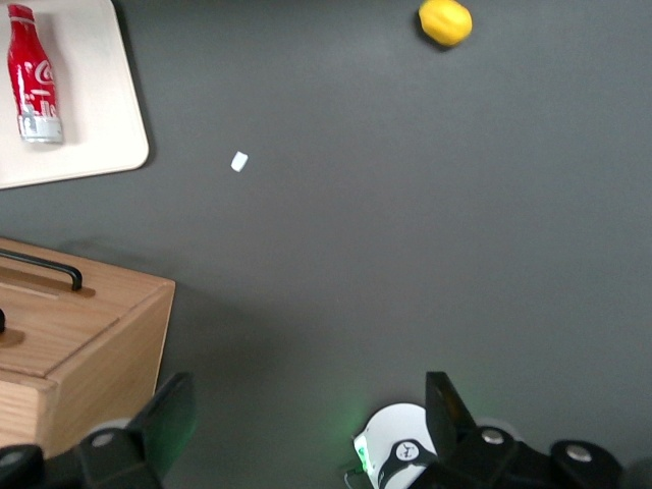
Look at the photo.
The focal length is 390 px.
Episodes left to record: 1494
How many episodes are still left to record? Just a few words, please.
1494 episodes
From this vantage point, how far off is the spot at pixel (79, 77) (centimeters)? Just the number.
61.2
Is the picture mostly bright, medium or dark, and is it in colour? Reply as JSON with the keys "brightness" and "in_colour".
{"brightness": "medium", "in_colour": true}
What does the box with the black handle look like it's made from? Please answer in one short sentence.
It looks like it's made of wood.
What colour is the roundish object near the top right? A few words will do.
Bright yellow
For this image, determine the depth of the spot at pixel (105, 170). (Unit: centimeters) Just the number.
64.2
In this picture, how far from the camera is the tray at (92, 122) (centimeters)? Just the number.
62.7
